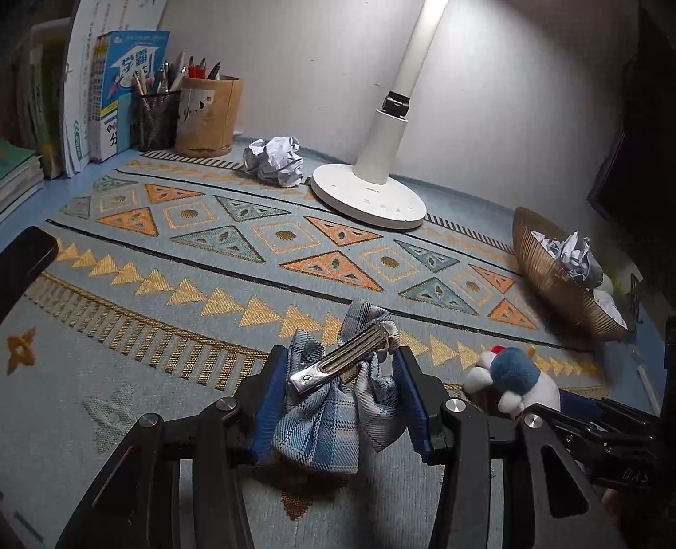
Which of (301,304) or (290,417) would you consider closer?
(290,417)

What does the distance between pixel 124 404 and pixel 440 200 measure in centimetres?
48.2

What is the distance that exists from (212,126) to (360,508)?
428 millimetres

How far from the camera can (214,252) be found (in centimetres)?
20.2

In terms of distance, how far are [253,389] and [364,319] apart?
0.209 ft

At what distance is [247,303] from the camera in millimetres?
175

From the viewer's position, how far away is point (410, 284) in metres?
0.24

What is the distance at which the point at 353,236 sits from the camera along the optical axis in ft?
0.90

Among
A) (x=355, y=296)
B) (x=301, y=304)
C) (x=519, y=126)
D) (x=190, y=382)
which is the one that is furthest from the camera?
(x=519, y=126)

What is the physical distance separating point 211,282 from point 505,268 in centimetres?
35.9

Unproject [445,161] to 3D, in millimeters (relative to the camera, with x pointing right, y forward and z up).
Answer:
(178, 404, 190)

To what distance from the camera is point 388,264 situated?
0.25 metres

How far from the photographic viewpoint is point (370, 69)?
323mm

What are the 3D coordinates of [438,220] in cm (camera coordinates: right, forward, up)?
(14.7, 37.4, 7.9)

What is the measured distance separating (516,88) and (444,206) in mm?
261

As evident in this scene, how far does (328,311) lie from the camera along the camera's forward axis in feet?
0.62

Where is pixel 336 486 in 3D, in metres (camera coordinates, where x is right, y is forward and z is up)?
(-0.001, 0.103, -0.102)

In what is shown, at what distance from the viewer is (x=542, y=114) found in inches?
12.36

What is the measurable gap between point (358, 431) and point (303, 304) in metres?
0.11

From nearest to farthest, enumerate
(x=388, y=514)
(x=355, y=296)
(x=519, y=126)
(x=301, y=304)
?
(x=388, y=514) → (x=301, y=304) → (x=355, y=296) → (x=519, y=126)

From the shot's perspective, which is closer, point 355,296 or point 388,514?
point 388,514

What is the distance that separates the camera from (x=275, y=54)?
31.0 centimetres

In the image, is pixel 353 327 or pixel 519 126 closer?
pixel 353 327
